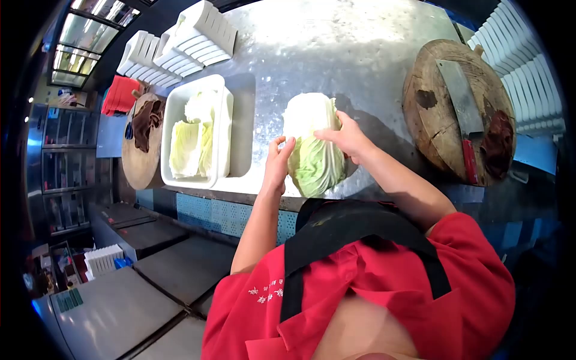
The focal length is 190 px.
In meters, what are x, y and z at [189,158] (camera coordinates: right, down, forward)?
(-0.311, -0.060, 0.521)

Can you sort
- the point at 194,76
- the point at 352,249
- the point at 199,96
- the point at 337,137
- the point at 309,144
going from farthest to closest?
the point at 194,76 → the point at 199,96 → the point at 309,144 → the point at 337,137 → the point at 352,249

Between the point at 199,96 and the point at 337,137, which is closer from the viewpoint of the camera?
the point at 337,137

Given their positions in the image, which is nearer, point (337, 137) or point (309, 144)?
point (337, 137)

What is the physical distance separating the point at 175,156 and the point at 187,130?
0.304 feet

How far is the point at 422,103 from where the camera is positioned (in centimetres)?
30.7

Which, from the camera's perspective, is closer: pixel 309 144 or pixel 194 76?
pixel 309 144

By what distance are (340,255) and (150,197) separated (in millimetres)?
2336

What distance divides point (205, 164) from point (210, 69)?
383 millimetres

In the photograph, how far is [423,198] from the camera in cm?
25.5

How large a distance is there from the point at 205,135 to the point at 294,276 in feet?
1.566

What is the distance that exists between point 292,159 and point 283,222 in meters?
1.024

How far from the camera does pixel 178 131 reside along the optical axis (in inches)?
18.54

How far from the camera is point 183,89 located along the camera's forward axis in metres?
0.508

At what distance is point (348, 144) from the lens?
31.9cm

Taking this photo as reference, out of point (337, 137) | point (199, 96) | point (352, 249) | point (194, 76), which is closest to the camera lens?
point (352, 249)

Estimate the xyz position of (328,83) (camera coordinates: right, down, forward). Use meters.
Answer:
(0.114, -0.267, 0.467)

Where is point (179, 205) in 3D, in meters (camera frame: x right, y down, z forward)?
(-1.109, 0.276, 1.631)

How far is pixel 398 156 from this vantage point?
0.434 metres

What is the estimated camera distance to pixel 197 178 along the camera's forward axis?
1.786 feet

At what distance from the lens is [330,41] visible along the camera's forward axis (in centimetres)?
44.7

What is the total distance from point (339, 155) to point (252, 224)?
23.5cm

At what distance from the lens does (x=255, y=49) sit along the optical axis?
0.520 m
